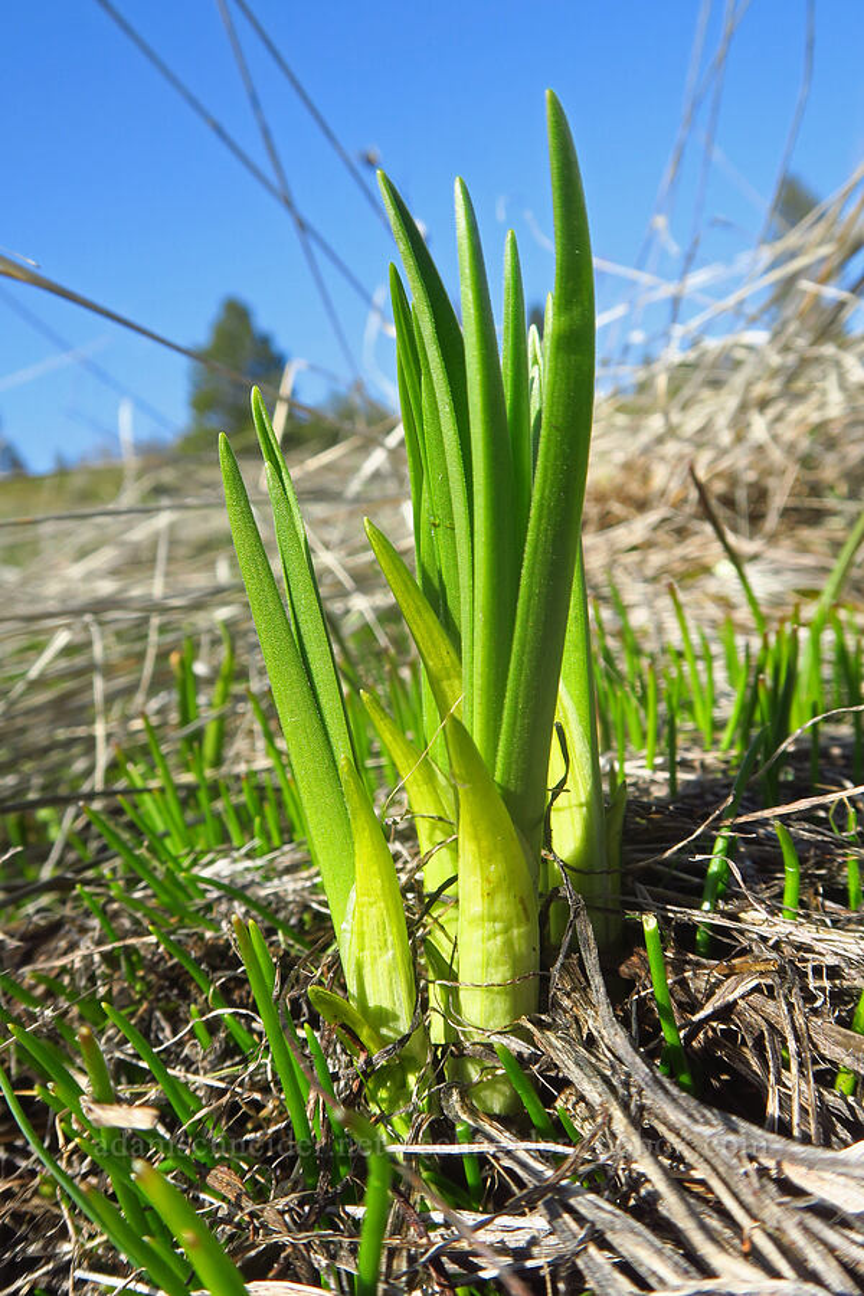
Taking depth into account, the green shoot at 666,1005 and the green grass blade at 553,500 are 67 mm apart.
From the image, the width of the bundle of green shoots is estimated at 42 mm.
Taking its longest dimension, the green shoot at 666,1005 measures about 24 mm.
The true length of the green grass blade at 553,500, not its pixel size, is 85 mm.
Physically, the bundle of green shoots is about 129 mm in length.
